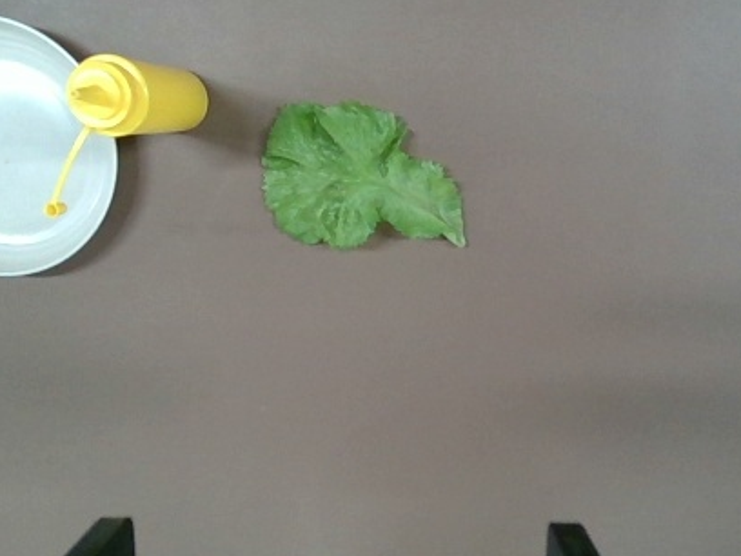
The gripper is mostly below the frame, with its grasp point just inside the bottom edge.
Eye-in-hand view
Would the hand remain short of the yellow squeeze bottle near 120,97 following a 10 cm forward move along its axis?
yes

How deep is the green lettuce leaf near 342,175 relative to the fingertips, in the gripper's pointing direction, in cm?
Around 39.6 cm forward.

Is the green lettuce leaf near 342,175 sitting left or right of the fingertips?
Hmm, left.

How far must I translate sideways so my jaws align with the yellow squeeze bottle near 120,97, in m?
Roughly 0.143 m to the left.

